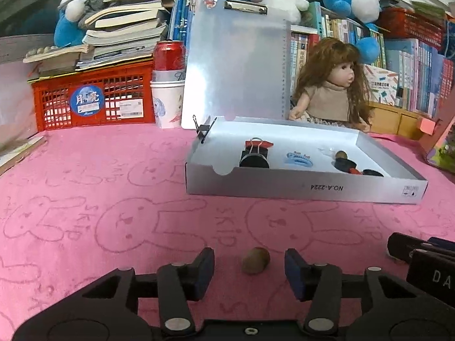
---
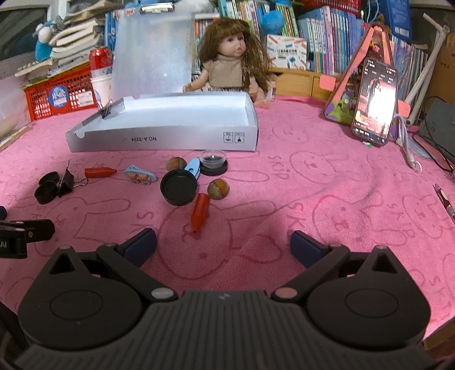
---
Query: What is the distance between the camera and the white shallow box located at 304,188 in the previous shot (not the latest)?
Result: about 25.1 centimetres
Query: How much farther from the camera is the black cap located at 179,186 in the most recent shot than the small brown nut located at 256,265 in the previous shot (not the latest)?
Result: 2.7 centimetres
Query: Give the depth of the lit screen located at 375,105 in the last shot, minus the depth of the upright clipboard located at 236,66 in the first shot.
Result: -15.9 centimetres
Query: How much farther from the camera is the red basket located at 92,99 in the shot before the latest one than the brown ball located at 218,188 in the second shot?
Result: 27.1 centimetres
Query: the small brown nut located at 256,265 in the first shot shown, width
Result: about 2.0 centimetres
